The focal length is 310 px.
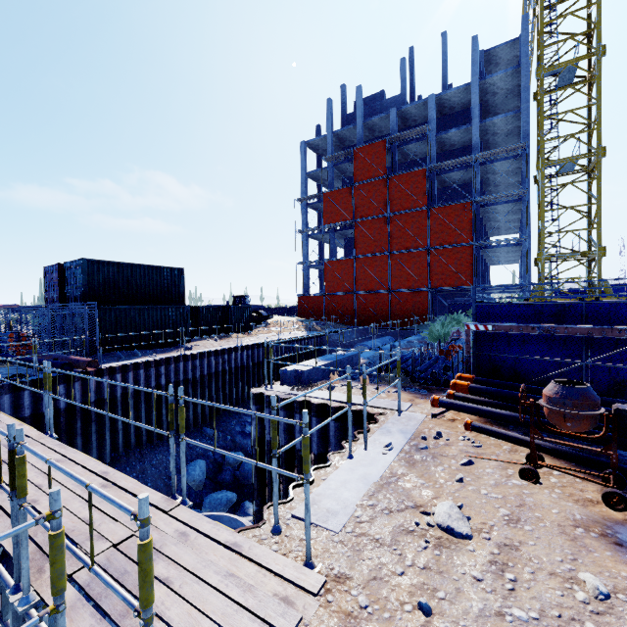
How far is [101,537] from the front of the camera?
3195 mm

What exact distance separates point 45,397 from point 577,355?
10.2m

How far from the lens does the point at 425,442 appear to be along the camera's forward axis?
5328 mm

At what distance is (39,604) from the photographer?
3.12m

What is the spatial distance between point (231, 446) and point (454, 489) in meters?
14.8

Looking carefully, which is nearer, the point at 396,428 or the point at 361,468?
the point at 361,468

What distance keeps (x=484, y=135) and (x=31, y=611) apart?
41.3 meters

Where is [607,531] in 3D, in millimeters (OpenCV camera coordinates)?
(2977, 2204, 3170)

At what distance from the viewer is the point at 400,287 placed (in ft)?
106

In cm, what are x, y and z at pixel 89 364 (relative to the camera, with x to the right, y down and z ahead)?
(-914, 210, 1280)

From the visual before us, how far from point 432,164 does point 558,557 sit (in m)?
35.7

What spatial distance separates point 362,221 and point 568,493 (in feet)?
108

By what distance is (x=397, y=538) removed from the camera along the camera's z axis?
10.2 ft

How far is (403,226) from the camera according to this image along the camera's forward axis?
32031 millimetres

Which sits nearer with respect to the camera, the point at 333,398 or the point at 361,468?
the point at 361,468

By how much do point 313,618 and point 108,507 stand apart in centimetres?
274

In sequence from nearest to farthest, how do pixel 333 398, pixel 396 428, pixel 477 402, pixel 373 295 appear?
pixel 396 428, pixel 477 402, pixel 333 398, pixel 373 295

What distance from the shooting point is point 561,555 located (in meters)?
2.88

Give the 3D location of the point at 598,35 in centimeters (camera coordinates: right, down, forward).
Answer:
(1425, -1391, 1570)

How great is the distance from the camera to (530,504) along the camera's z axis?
11.7 feet

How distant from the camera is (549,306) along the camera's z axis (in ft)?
20.6

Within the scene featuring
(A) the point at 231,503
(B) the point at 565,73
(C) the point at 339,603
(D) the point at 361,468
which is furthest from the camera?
(B) the point at 565,73

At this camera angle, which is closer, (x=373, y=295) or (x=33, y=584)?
(x=33, y=584)
